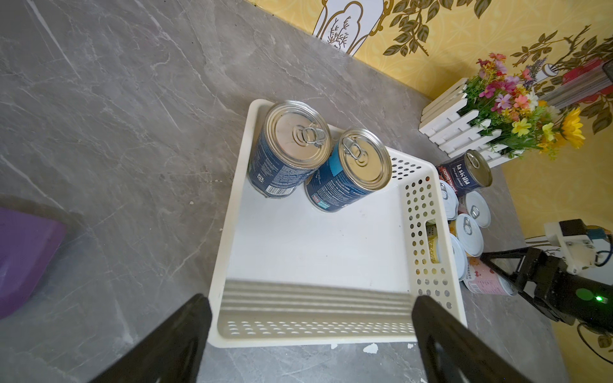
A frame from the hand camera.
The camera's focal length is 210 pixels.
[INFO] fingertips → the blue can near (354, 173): 20 cm
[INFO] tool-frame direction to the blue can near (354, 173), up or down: down
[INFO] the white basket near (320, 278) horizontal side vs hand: right
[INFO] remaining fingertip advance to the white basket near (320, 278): 16 cm
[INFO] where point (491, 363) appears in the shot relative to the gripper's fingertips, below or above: below
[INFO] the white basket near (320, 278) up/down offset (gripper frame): 17 cm down
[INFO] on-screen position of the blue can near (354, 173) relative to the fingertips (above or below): above
